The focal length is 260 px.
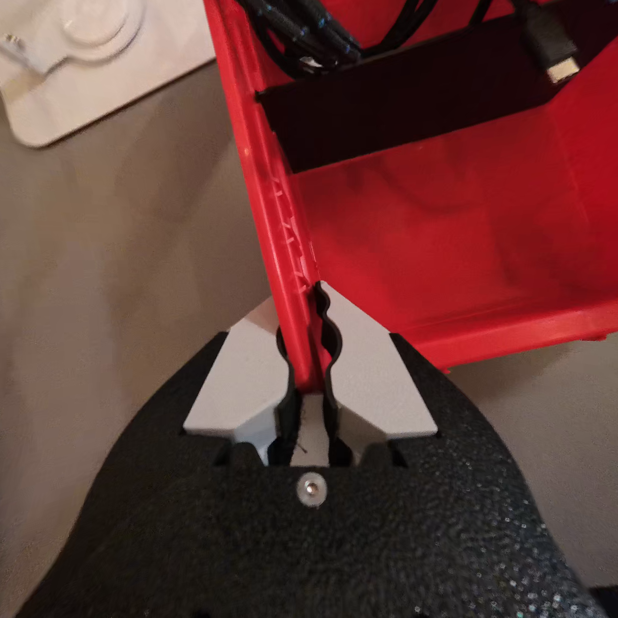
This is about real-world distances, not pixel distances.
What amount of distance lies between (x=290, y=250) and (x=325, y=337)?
0.041 meters

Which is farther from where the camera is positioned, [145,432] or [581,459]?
[581,459]

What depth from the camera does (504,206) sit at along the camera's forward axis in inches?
7.21

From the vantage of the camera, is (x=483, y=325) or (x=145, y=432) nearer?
(x=145, y=432)

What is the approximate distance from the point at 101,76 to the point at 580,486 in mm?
479

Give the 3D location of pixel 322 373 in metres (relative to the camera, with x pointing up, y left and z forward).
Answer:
(-0.028, -0.006, 0.112)

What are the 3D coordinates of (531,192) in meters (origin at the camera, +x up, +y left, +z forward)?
(0.081, -0.156, 0.182)

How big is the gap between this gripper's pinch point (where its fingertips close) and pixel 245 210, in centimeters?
9.8

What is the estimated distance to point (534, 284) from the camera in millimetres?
180

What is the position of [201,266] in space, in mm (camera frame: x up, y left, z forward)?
(34, 86, 208)

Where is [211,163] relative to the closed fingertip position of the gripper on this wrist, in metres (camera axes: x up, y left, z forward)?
(0.105, 0.080, 0.061)

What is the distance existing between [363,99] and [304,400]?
18.6 centimetres

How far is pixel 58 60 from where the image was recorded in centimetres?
22.7

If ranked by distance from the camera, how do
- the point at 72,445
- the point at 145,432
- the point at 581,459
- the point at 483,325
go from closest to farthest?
1. the point at 145,432
2. the point at 483,325
3. the point at 581,459
4. the point at 72,445

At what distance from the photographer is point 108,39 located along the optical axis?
220 mm

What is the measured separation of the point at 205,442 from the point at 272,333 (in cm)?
4.2

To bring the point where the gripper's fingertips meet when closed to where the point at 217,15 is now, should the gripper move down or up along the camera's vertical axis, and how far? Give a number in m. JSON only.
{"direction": "up", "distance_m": 0.107}

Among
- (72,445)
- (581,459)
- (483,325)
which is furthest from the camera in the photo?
(72,445)

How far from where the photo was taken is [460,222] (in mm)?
186

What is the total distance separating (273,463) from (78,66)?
14.60 inches

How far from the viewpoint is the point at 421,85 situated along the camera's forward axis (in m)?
0.134

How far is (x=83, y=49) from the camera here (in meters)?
0.223

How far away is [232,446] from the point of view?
61 millimetres

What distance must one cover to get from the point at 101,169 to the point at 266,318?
0.778 ft

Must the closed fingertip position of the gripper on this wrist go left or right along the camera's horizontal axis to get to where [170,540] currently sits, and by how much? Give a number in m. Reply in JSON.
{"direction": "left", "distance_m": 0.023}

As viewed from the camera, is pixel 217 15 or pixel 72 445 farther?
pixel 72 445

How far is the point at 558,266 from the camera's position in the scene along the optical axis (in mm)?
179
